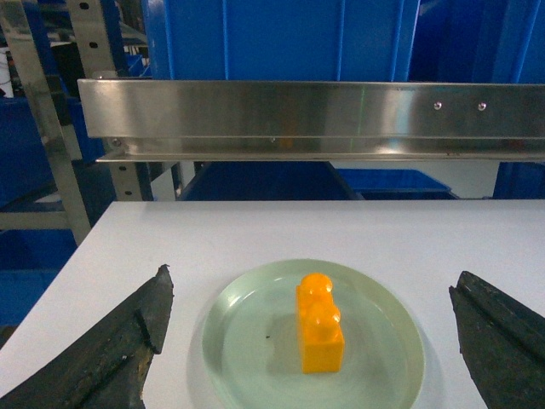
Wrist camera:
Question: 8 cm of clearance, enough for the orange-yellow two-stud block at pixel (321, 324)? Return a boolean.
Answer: true

